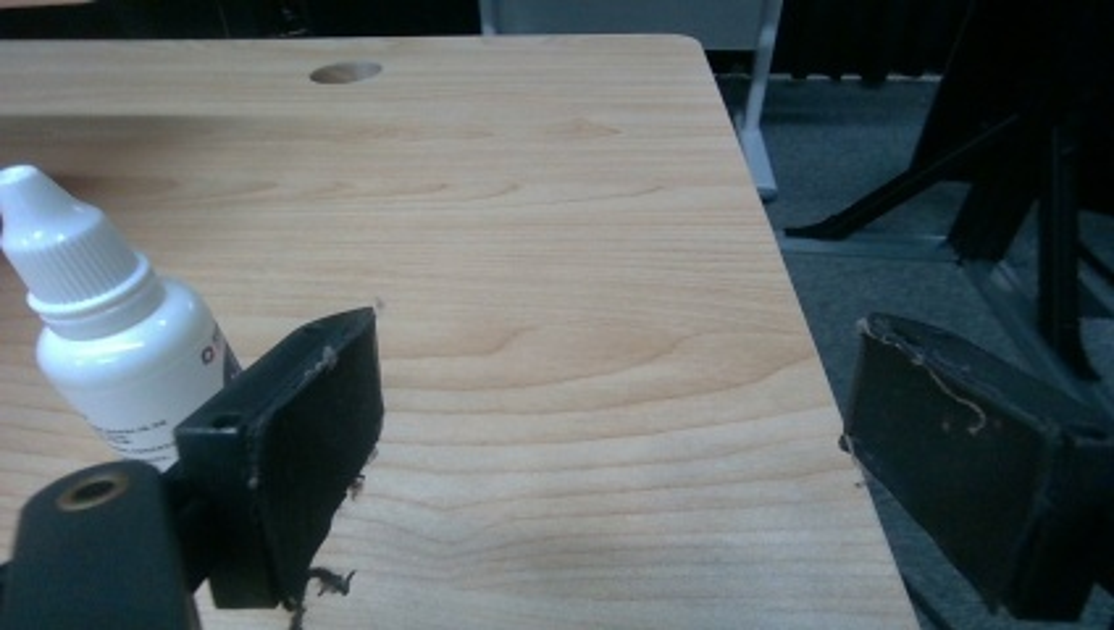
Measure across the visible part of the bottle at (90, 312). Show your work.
True size ≈ 2.8 cm
Edge pixels: (41, 363), (146, 257)
Size in the image = sqrt((146 - 41)^2 + (363 - 257)^2) = 149 px
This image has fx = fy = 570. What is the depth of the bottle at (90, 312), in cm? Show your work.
Depth = focal length * true size / size in the image = 570 * 2.8 / 149 = 10.7 cm
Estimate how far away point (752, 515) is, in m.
0.137
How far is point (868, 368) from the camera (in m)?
0.087
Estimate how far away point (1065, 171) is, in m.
0.891
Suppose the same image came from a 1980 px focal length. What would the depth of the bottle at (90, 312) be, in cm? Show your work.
Depth = focal length * true size / size in the image = 1980 * 2.8 / 149 = 37.2 cm
